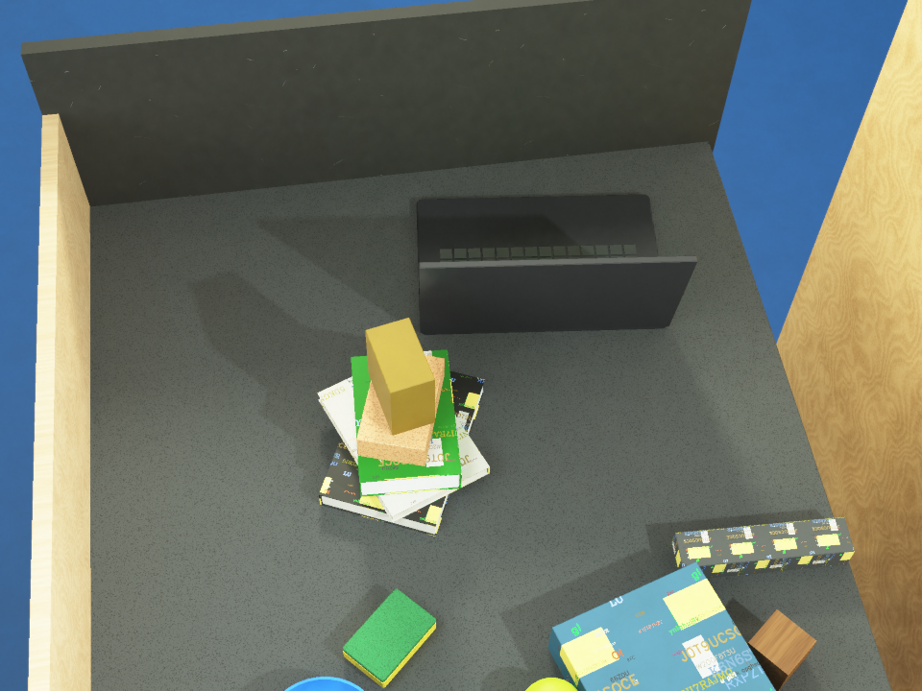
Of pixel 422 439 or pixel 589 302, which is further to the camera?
pixel 589 302

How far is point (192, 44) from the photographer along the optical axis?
1.64 m

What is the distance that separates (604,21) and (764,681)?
82.8cm

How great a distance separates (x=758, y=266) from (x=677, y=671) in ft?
4.87

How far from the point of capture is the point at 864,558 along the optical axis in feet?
7.12

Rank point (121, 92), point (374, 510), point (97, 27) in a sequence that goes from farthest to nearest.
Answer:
point (97, 27)
point (121, 92)
point (374, 510)

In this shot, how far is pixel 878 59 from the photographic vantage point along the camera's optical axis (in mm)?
3111

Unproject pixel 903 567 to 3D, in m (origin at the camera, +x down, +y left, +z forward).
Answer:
(0.333, -0.663, 2.022)

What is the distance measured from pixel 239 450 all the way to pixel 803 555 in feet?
2.23

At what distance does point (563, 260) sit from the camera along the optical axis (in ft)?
5.12

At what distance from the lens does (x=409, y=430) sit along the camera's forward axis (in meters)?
1.53

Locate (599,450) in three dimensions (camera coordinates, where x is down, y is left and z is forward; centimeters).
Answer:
(12.9, -17.0, 165.5)

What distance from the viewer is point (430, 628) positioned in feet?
4.94

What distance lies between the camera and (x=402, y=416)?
149.8 centimetres

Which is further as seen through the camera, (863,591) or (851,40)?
(851,40)

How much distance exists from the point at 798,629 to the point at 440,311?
1.853ft

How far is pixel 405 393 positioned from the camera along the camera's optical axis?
1460mm
